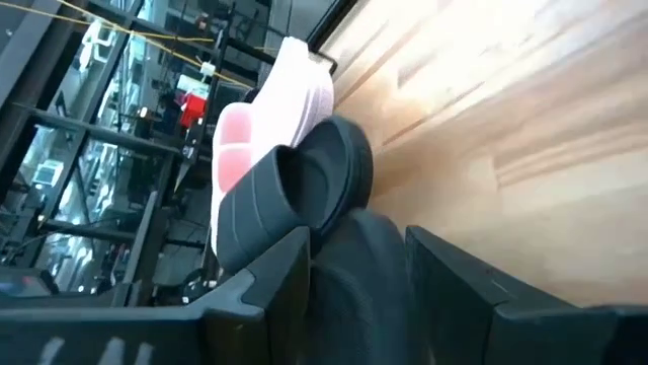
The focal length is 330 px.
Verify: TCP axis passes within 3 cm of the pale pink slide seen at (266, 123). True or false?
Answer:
False.
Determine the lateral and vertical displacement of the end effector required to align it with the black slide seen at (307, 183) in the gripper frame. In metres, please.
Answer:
Move the gripper 0.03 m left and 0.03 m down.
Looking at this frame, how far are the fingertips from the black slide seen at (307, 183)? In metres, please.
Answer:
It measures 0.13 m.
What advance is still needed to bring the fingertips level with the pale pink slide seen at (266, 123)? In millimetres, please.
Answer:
256 mm forward.
